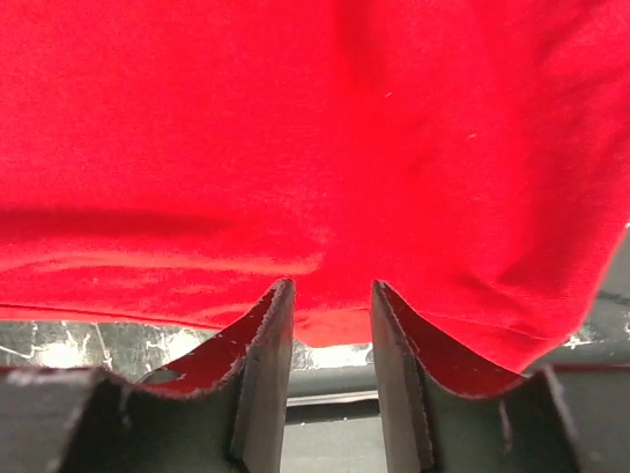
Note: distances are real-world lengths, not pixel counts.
dist pixel x=247, y=368 to pixel x=162, y=5: 14.9 cm.
closest to lens, pixel x=162, y=5 or pixel x=332, y=346: Pixel x=162, y=5.
distance pixel x=456, y=286 to pixel x=187, y=104: 14.6 cm.
pixel x=456, y=286 distance from viewpoint: 21.6 cm.
depth gap pixel x=548, y=126 vs pixel x=247, y=368: 10.6 cm.
